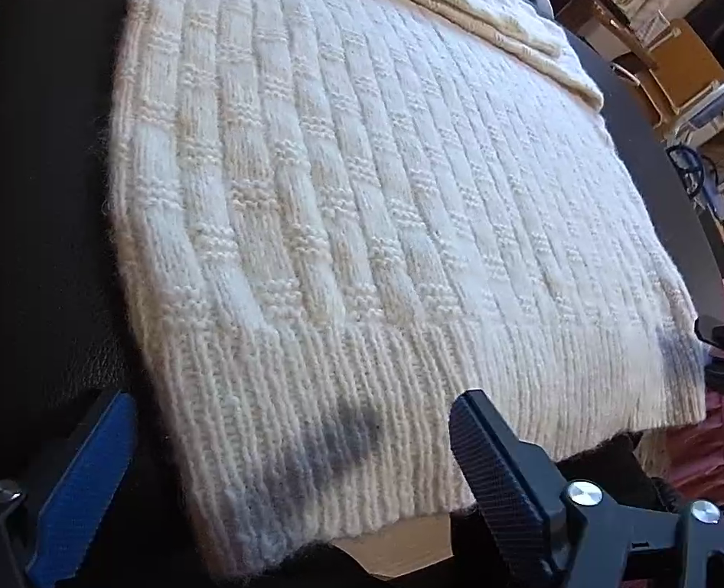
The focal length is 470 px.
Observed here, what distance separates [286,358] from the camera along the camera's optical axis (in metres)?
0.132

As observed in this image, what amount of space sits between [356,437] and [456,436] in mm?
31

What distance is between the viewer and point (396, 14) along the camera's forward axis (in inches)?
10.87

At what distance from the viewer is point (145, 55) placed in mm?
146

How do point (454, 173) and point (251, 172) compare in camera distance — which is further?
point (454, 173)

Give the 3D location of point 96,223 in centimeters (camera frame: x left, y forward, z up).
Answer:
(8.1, 12.7, 2.1)

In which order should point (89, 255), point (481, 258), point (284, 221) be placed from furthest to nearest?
point (481, 258)
point (284, 221)
point (89, 255)

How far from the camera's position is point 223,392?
0.120 m

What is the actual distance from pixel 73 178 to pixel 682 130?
1.923 m

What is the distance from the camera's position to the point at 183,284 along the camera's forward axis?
0.125m

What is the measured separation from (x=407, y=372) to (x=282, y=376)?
0.044 meters

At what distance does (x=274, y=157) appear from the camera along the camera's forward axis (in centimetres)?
15.9

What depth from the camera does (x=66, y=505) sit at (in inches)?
2.67

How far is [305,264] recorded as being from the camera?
0.148 meters

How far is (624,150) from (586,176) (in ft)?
0.685

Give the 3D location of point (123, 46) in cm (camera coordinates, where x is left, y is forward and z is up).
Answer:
(8.9, 14.6, 9.6)

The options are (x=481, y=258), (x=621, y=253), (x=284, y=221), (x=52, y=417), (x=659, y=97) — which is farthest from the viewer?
(x=659, y=97)

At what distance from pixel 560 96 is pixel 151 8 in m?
0.374

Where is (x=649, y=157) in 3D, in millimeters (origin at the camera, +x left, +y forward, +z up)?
(-408, 547, 178)

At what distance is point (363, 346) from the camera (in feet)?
0.484

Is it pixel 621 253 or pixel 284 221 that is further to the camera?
pixel 621 253

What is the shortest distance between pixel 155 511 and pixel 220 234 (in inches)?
3.35

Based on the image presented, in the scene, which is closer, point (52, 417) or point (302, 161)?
point (52, 417)
